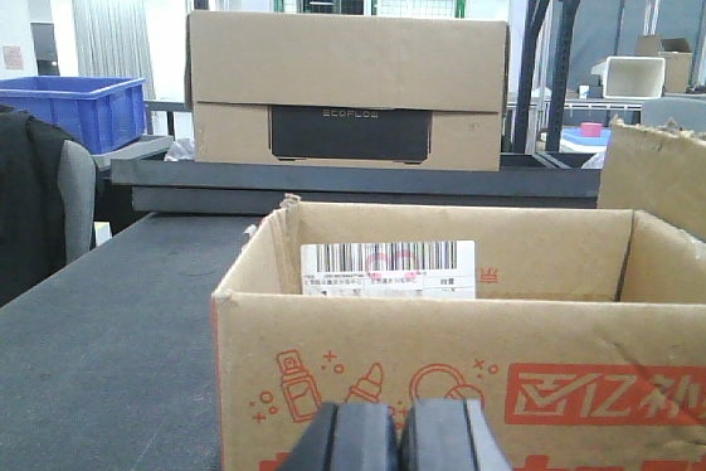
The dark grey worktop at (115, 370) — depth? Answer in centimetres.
48.9cm

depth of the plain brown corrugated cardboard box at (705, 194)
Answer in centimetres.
33.2cm

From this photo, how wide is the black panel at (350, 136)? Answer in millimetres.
72mm

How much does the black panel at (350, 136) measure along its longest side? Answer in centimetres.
24.0cm

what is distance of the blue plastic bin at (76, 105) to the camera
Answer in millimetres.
1438mm

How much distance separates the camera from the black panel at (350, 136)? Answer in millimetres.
939mm

